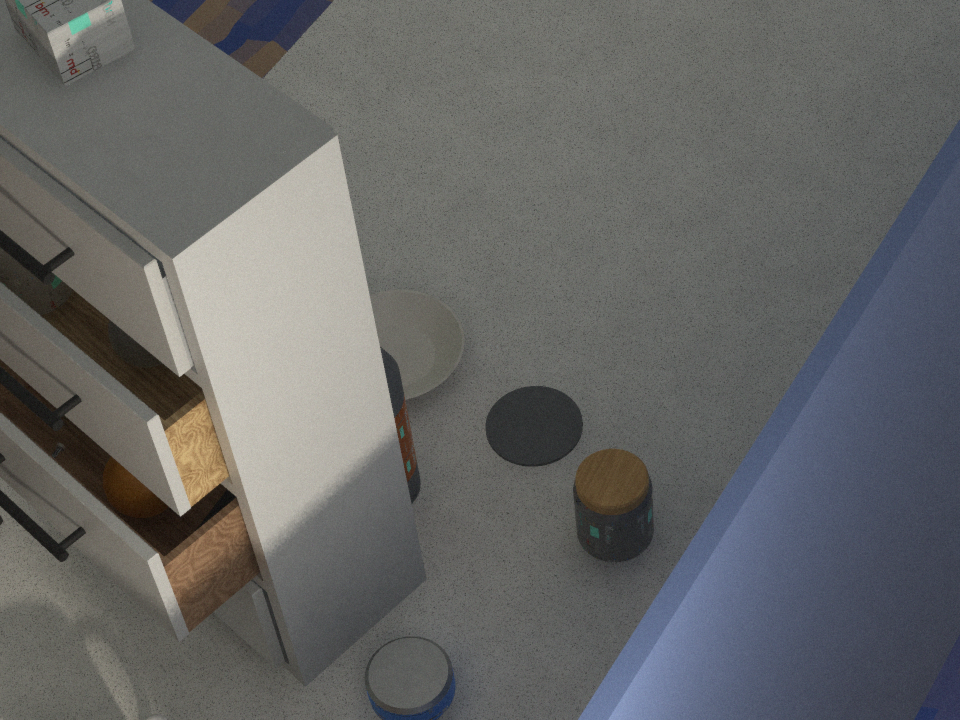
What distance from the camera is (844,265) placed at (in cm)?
227.0

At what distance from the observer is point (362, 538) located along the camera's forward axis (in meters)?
1.925

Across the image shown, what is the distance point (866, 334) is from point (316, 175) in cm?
53.6

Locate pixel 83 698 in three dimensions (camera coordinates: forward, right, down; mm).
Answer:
(2013, -389, 332)

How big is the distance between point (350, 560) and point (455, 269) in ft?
1.613

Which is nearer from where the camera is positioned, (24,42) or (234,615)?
(24,42)

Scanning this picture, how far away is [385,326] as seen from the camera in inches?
89.26

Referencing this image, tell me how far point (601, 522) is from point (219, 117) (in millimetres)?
623

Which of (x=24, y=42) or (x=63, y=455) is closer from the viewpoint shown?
(x=24, y=42)

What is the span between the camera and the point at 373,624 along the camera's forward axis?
2.033 m

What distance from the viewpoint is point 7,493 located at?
217.6cm

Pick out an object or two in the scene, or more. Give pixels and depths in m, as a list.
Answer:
- can (410,680): 1.954 m
- jar (613,505): 1.981 m

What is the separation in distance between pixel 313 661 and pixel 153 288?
0.563 metres

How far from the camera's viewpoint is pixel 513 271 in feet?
7.567

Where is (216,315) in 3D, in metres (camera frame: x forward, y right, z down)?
(1.577, -0.203, -0.034)

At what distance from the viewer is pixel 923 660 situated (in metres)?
2.828

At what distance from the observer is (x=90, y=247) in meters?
1.591

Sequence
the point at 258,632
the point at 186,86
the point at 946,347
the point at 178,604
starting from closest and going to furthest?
the point at 186,86
the point at 178,604
the point at 258,632
the point at 946,347
